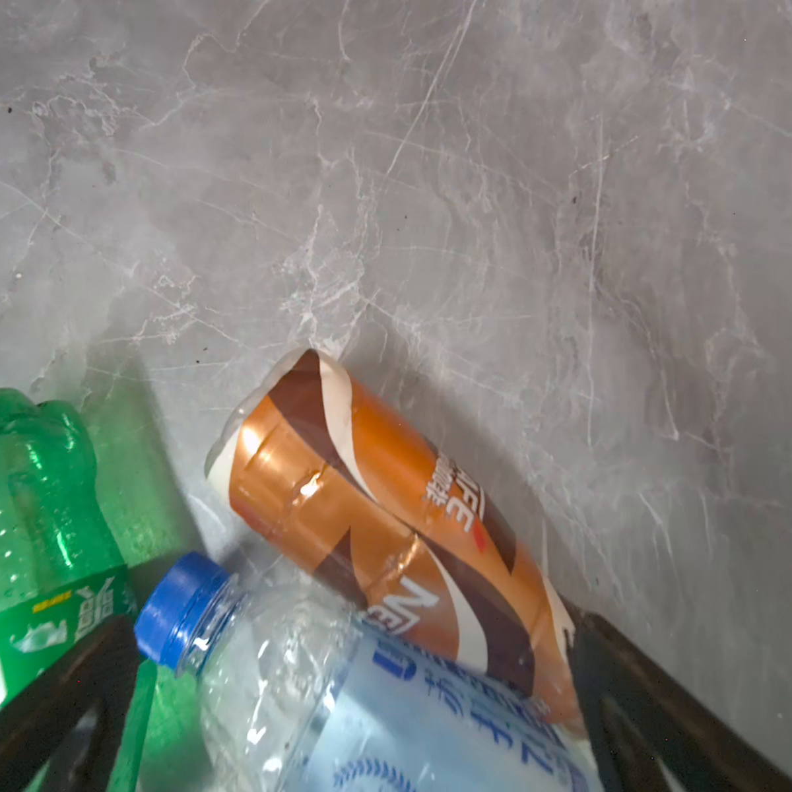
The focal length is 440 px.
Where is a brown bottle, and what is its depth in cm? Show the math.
Position in the image: (371, 507)
Endpoints: (369, 620), (483, 488)
Apparent size = √((483 − 369)² + (620 − 488)²) = 174 px
Actual size ≈ 5.2 cm
Distance from the camera = focal length × actual size / apparent size = 440 × 5.2 / 174 = 13.1 cm
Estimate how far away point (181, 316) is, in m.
0.206
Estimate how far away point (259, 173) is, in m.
0.220
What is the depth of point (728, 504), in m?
0.181
